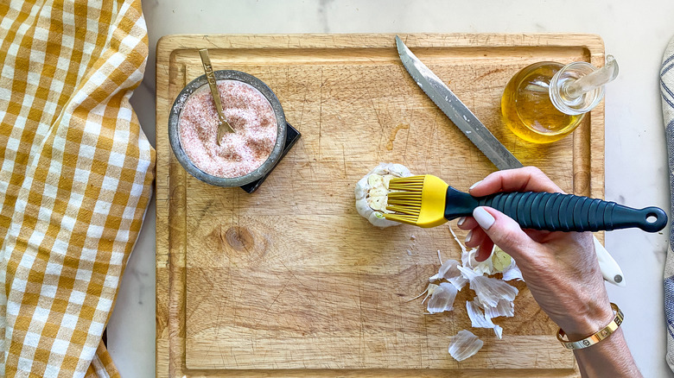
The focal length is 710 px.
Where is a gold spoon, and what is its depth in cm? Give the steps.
Location: (215, 95)
Edge pixels: (203, 48), (219, 144)
Size in the image = √((219 - 203)² + (144 - 48)²) = 97 px
Real size ≈ 8.6 cm
Distance from the camera = focal length × real size / size in the image = 710 × 8.6 / 97 = 62.9 cm
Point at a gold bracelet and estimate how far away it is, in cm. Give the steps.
Location: (595, 336)
Edge pixels: (564, 346), (624, 318)
Size in the image = √((624 - 564)² + (346 - 318)²) = 66 px
Real size ≈ 5.7 cm
Distance from the camera = focal length × real size / size in the image = 710 × 5.7 / 66 = 61.3 cm
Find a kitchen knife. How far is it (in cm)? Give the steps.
Location: (484, 137)
Edge pixels: (396, 35), (624, 284)
Size in the image = √((624 - 396)² + (284 - 35)²) = 338 px
Real size ≈ 32.4 cm
Distance from the camera = focal length × real size / size in the image = 710 × 32.4 / 338 = 68.1 cm
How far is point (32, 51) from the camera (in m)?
0.684
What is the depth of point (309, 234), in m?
0.686
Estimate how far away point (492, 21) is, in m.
0.710
